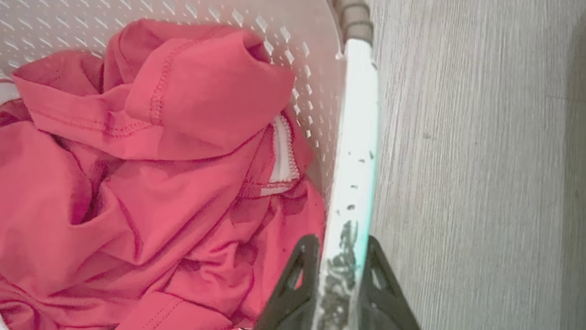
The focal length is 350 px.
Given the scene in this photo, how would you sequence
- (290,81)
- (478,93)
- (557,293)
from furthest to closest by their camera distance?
(478,93) → (557,293) → (290,81)

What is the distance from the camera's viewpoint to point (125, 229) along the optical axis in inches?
7.76

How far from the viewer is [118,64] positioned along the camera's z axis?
0.679 feet

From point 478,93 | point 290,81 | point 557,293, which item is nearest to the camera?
point 290,81

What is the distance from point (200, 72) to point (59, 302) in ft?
0.477

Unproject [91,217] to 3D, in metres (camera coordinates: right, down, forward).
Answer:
(-0.113, 0.030, 0.207)

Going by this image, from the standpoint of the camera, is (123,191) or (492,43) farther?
(492,43)

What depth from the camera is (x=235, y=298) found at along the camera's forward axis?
0.197 m

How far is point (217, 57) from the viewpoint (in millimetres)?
161

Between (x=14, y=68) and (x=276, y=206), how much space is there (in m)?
0.187

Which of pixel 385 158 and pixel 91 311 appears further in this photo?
pixel 385 158

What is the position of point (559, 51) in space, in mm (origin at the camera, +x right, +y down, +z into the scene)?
(209, -90, 253)

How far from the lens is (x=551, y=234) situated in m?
0.218

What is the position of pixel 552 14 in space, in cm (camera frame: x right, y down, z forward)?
(20.9, -12.2, 26.2)

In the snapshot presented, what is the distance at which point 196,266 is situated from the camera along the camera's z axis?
8.01 inches

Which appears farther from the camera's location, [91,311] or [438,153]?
[438,153]

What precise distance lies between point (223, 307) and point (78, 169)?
0.366ft

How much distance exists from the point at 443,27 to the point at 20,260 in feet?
1.053

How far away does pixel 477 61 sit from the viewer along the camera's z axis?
0.263 meters

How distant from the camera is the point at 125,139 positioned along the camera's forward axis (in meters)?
0.200

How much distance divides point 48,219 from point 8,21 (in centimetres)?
11.0

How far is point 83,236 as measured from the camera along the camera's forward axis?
0.193 m

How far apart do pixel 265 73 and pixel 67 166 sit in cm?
12.7
